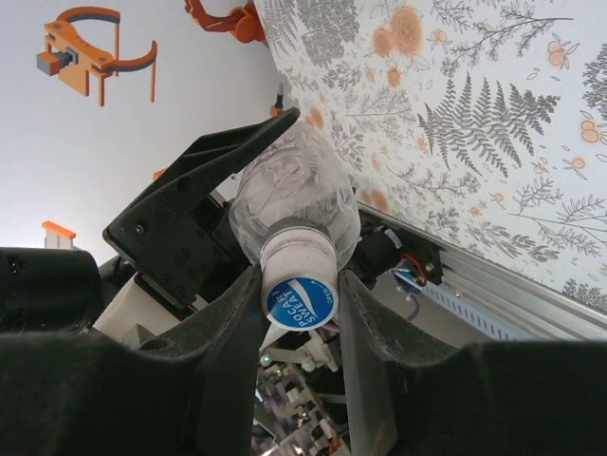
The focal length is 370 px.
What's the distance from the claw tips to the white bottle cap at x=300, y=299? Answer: Looks like 1.6 centimetres.
